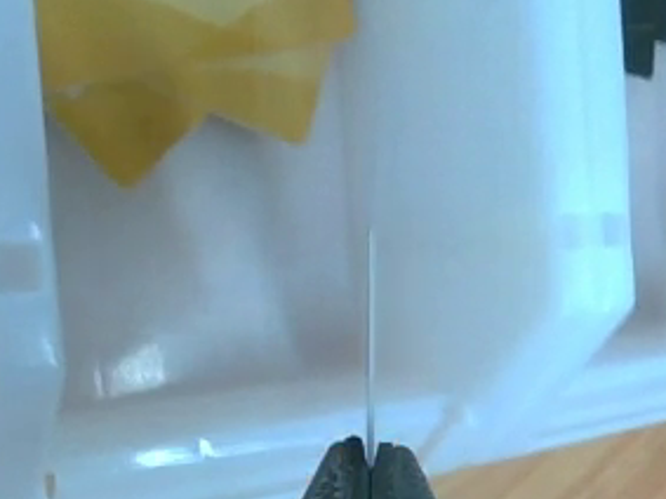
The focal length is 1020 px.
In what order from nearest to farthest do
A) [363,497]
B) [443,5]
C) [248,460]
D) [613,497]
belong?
[363,497] → [248,460] → [443,5] → [613,497]

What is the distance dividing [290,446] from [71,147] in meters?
0.08

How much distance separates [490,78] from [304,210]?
2.54 inches

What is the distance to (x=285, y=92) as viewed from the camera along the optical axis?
0.24m

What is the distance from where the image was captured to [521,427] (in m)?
0.24

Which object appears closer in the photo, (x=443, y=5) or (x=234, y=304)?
(x=443, y=5)

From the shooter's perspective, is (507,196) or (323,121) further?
(323,121)

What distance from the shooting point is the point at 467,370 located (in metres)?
0.23

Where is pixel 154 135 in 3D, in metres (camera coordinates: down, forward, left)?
(-0.025, 0.230, 0.039)

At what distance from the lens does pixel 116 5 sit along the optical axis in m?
0.22

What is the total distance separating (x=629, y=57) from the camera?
0.31 m

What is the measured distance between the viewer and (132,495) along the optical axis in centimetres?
19.6

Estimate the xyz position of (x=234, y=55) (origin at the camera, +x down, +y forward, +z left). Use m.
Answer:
(-0.044, 0.237, 0.022)

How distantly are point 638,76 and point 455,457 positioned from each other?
5.53 inches

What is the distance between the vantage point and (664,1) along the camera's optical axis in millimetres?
316

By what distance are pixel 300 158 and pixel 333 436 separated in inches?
3.05

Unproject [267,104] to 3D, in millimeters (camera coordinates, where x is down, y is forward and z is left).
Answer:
(-33, 241, 15)

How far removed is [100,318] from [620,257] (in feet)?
0.38

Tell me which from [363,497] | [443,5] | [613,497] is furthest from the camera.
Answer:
[613,497]

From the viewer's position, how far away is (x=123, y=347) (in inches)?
9.25

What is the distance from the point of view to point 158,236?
0.24m

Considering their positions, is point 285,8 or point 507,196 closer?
point 507,196

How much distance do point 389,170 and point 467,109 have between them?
0.110ft
